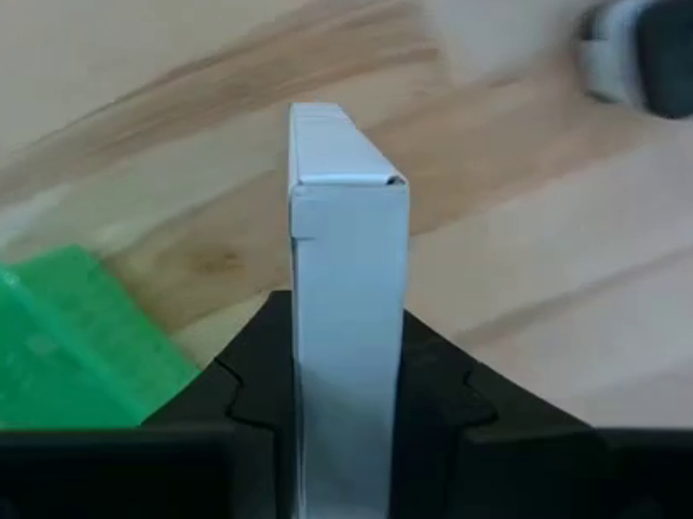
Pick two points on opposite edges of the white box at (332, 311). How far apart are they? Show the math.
Physical span ≈ 1.4 cm
Endpoints: (294, 311), (401, 311)
Span in pixels = 401 − 294 = 107 px
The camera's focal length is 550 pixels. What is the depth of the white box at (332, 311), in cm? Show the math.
Distance = focal length × physical span ÷ span in pixels = 550 × 1.4 ÷ 107 = 7.2 cm
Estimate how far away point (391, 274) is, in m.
0.069
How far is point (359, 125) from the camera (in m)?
0.184
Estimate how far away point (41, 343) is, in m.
0.215
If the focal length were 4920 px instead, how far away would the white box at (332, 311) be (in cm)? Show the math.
Distance = focal length × physical span ÷ span in pixels = 4920 × 1.4 ÷ 107 = 64.4 cm
